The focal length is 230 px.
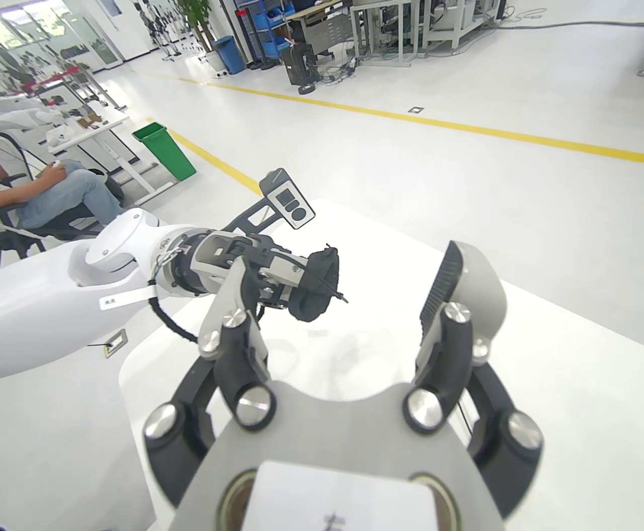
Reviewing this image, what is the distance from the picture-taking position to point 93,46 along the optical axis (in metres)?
4.52

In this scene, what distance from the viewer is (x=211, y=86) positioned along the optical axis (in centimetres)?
455.4

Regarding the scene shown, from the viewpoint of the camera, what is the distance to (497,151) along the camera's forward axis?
1.64 m

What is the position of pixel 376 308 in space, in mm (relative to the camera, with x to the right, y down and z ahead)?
(66, 113, 420)

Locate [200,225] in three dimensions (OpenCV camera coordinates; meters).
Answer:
(-1.156, -0.194, 1.840)

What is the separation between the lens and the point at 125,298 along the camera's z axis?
20.9cm

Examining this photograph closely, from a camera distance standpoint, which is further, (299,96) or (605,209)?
(299,96)

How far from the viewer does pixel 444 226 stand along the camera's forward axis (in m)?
1.35

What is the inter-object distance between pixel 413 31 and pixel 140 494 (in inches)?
188.81

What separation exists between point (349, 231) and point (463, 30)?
3.85m

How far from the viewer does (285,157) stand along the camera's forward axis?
226.8cm

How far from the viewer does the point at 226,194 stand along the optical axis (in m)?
2.05

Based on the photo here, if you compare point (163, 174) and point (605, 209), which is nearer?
point (605, 209)

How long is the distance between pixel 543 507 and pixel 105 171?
3814mm

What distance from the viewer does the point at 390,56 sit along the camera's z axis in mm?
3286

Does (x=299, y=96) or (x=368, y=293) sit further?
(x=299, y=96)

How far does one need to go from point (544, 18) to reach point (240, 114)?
4323mm
